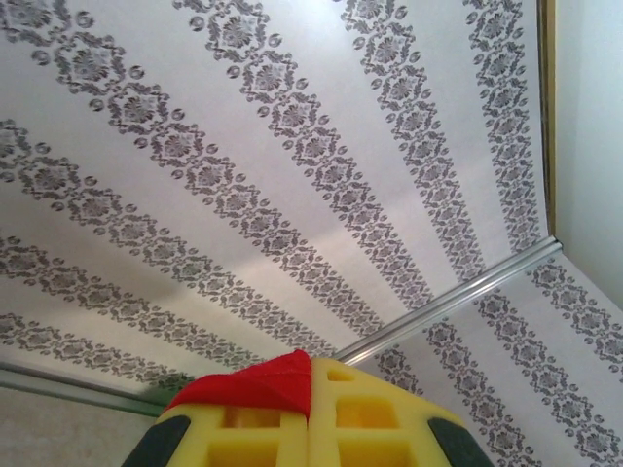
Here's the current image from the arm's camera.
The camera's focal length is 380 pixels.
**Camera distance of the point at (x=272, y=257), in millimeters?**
647 mm.

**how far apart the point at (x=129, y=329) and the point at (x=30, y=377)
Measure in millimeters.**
175 mm.

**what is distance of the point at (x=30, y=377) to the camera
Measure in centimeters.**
63.8 cm.

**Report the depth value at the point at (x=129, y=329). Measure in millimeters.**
666 mm.

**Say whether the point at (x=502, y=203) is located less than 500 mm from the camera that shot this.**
No.

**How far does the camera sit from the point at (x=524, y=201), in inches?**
29.8 in.

